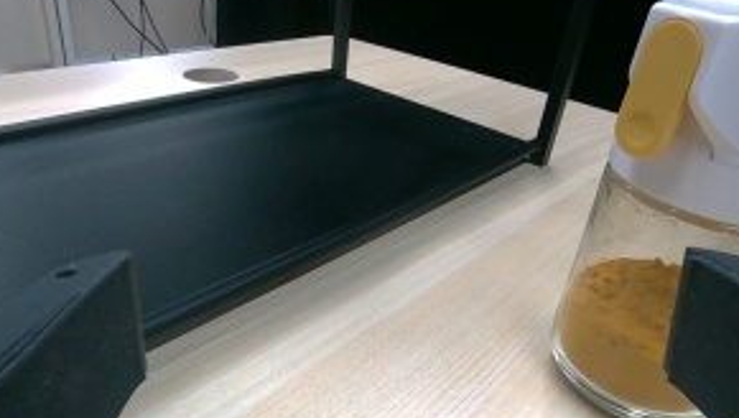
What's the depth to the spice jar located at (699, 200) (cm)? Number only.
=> 15.0
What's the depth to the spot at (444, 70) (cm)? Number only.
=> 60.6
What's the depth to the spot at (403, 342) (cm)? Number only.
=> 21.3
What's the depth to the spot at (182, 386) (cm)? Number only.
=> 18.2
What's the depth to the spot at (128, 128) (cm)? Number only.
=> 35.8
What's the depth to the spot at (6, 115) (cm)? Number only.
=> 38.2
